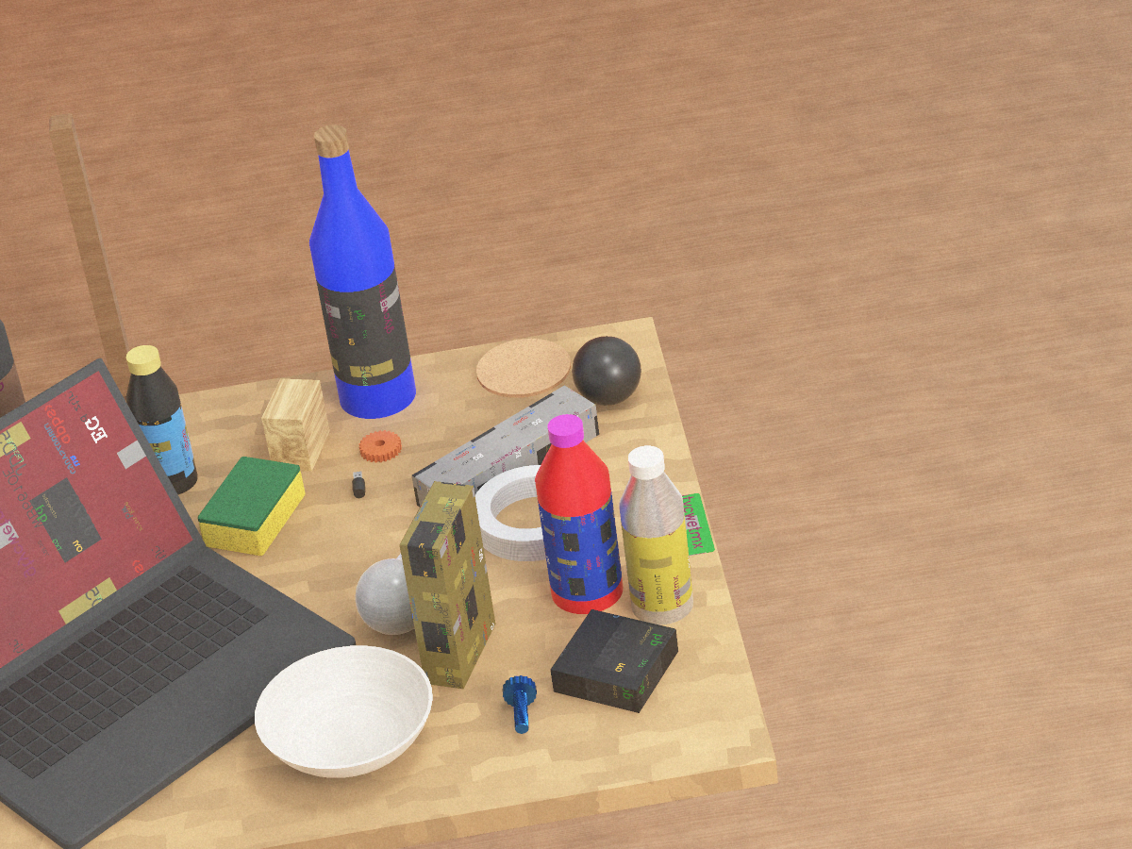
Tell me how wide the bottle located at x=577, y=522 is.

Roughly 6 cm

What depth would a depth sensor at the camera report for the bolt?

Roughly 239 cm

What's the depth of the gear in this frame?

Roughly 271 cm

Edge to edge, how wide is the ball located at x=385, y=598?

Roughly 5 cm

